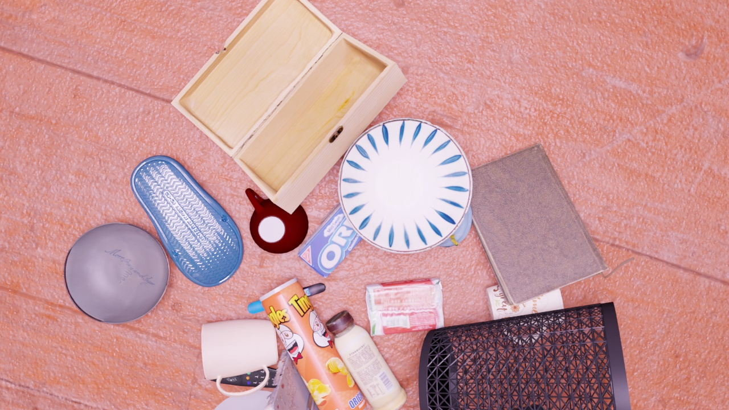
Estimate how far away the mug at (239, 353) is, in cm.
76.3
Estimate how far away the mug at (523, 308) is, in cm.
79.1
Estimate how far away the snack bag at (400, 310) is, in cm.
79.5
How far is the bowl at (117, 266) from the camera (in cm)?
77.3
